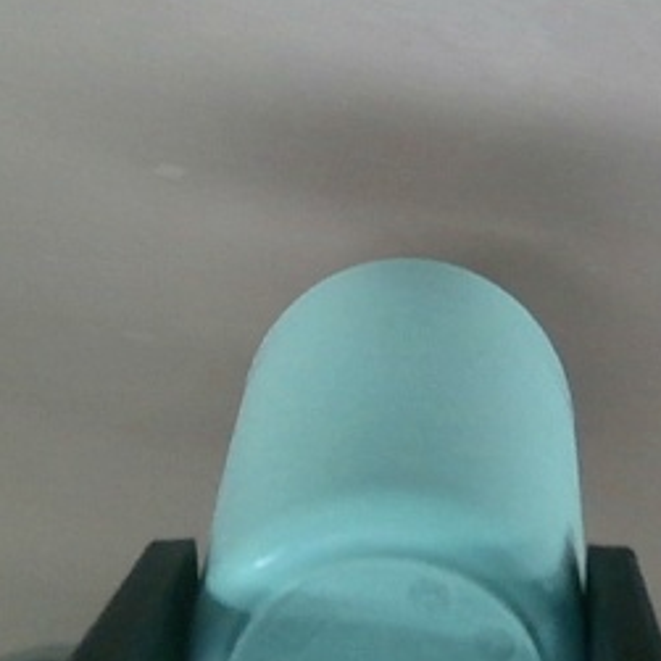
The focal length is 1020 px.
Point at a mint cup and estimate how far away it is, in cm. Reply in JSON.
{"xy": [385, 654], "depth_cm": 13.4}
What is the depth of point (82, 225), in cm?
33.3
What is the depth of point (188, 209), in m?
0.332
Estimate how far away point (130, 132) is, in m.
0.327
